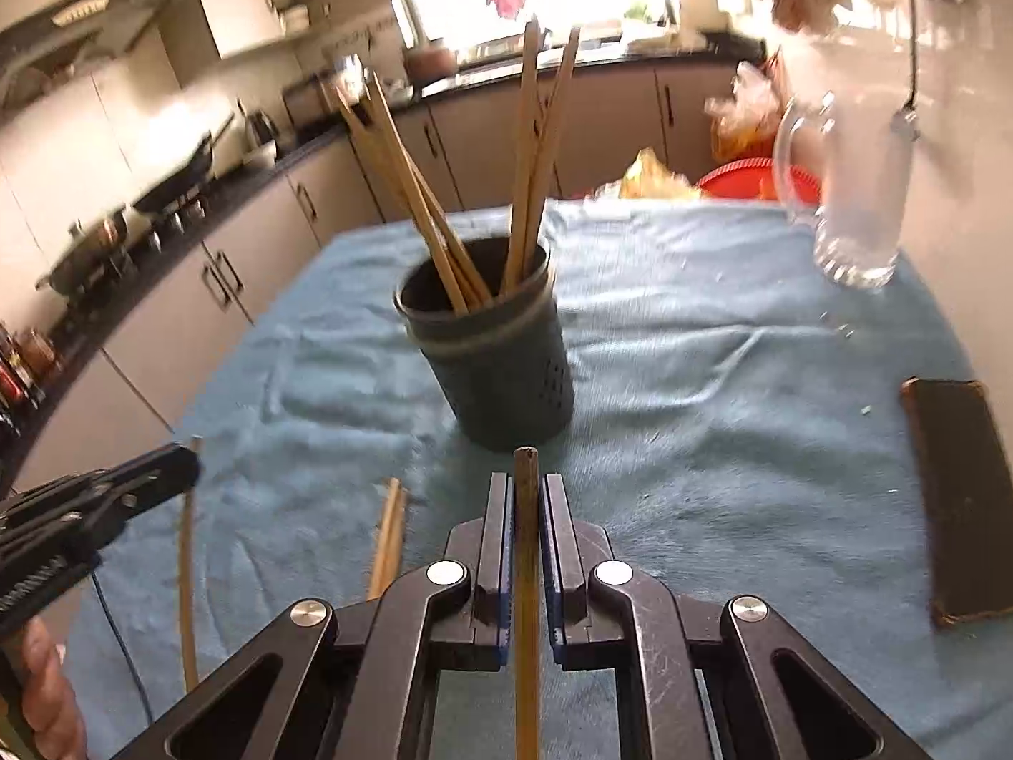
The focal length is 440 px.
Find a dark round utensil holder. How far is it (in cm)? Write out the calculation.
Pixel: (500, 367)
Opposite edges: (428, 361), (562, 338)
Apparent size = sqrt((562 - 428)^2 + (361 - 338)^2) = 136 px
Real size: about 7.0 cm
Depth = focal length * real size / apparent size = 440 * 7.0 / 136 = 22.6 cm
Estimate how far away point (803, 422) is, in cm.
21.9
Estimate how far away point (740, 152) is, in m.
0.917
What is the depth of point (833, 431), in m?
0.209
